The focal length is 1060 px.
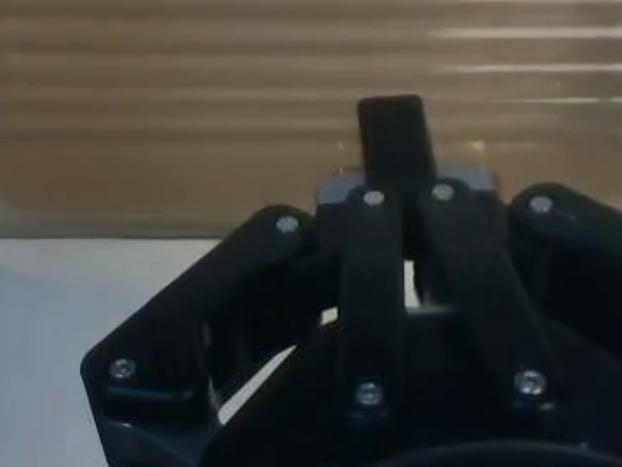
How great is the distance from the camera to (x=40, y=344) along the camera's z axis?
556mm

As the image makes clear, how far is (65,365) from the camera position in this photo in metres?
0.56

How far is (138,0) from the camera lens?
244mm

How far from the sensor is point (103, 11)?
0.25 meters

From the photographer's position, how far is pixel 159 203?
0.27 m

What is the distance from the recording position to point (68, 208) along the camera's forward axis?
10.72 inches
